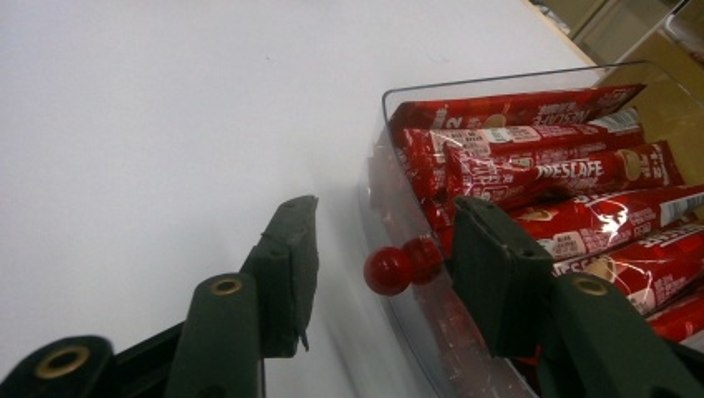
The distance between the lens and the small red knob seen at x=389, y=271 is five inches.
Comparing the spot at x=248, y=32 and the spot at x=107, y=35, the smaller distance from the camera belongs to the spot at x=107, y=35.
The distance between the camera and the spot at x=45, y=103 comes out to six inches.
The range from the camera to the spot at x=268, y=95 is eight inches.
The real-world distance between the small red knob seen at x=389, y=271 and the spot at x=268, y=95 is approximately five inches.
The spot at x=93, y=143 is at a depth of six inches.
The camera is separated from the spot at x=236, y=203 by six inches.
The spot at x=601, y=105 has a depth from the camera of seven inches.
